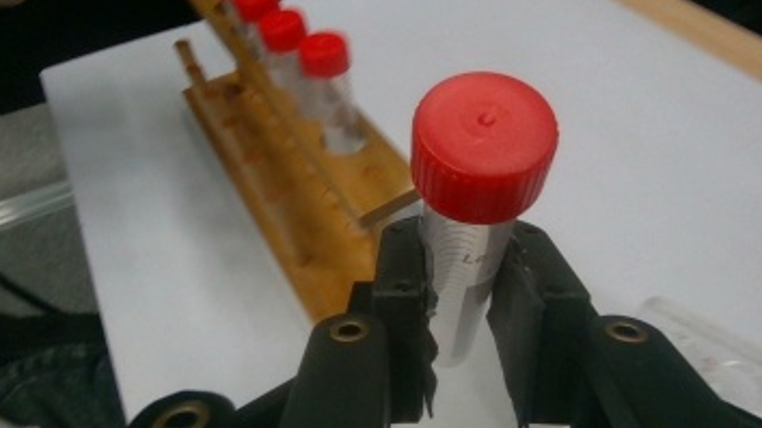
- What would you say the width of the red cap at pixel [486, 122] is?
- ~1.6 centimeters
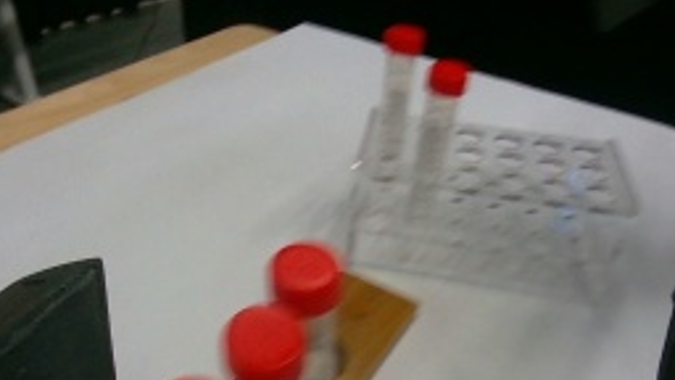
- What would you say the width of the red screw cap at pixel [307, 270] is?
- ~1.9 centimeters
